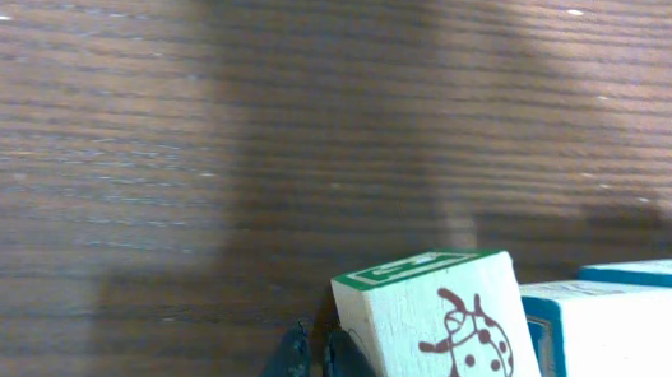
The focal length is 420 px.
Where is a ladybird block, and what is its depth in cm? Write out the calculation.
Position in the image: (431, 308)
Edges: (371, 363), (525, 324)
Size in pixels = √((525 - 371)² + (363 - 324)²) = 159 px
Physical size ≈ 3.1 cm
Distance = focal length × physical size / size in pixels = 420 × 3.1 / 159 = 8.2 cm
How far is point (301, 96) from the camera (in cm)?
10.4
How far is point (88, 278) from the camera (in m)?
0.091
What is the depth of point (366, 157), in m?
0.105
